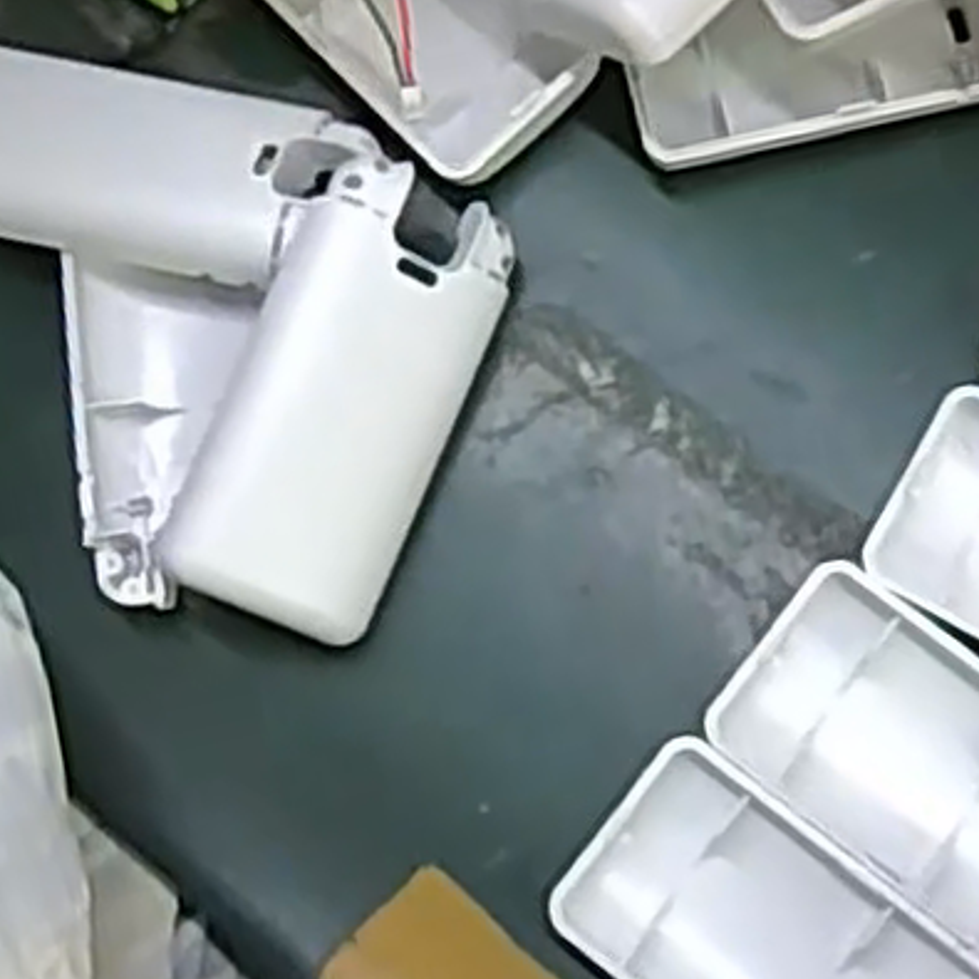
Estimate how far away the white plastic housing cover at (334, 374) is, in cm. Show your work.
Edge pixels: (409, 165), (231, 604)
Actual size ≈ 9.6 cm
Size in the image = √((409 − 231)² + (604 − 165)²) = 474 px
Focal length ≈ 1700 px
Distance = focal length × actual size / size in the image = 1700 × 9.6 / 474 = 34.4 cm
